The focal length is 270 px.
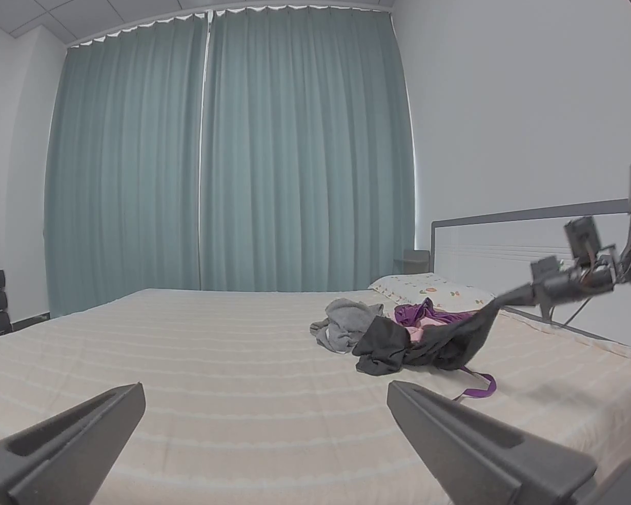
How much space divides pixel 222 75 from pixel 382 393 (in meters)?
2.377

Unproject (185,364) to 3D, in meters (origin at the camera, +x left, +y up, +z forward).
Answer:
(0.320, -0.287, 0.585)

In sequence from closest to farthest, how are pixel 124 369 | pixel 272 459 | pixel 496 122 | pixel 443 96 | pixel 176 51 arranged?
pixel 272 459 < pixel 124 369 < pixel 496 122 < pixel 443 96 < pixel 176 51

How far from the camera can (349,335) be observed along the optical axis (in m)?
0.786

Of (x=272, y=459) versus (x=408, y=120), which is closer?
(x=272, y=459)

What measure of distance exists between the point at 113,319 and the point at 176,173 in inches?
53.74

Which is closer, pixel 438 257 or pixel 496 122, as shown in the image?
pixel 496 122

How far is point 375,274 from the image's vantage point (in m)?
2.089

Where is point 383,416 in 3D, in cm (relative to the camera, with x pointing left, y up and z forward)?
(-13.4, -29.9, 44.3)

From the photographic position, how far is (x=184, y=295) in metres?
1.433

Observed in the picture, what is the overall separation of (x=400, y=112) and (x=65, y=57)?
3.376 metres

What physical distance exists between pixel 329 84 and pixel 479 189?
4.660 ft

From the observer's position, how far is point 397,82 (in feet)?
6.709

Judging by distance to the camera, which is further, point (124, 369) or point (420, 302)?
point (420, 302)

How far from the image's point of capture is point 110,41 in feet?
5.540

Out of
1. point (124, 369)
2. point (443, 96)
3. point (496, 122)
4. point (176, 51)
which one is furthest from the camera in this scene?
point (176, 51)

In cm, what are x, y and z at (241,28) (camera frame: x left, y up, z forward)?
(56.2, 198.6, 185.9)

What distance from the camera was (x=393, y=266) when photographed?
2110 millimetres

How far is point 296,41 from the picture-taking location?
6.321 feet

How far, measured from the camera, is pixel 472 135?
4.422 feet

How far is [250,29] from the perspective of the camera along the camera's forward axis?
1.871 m

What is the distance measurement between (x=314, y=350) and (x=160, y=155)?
1.943 m

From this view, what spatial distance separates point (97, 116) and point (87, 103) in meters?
0.220
